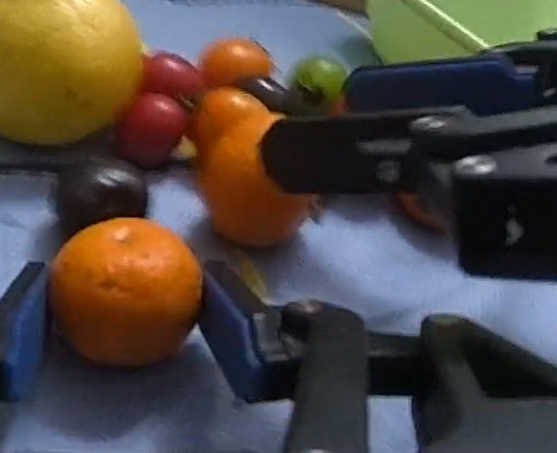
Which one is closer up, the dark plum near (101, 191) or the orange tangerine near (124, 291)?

orange tangerine

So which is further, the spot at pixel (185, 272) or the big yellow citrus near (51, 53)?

big yellow citrus near (51, 53)

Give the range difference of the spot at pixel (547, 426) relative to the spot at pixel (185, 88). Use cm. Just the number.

-16.2

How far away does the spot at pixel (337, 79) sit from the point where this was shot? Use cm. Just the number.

26.4

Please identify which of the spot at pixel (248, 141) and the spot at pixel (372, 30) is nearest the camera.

spot at pixel (248, 141)

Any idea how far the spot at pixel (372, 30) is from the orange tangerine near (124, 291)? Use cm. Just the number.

25.6

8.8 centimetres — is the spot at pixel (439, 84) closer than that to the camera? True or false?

False

